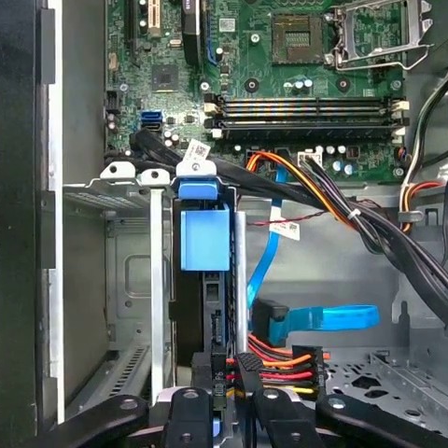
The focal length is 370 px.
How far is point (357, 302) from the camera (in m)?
0.315
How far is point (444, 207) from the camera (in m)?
0.234
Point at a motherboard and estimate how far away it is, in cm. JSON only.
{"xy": [237, 77], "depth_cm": 30.3}
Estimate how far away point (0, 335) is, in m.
0.144
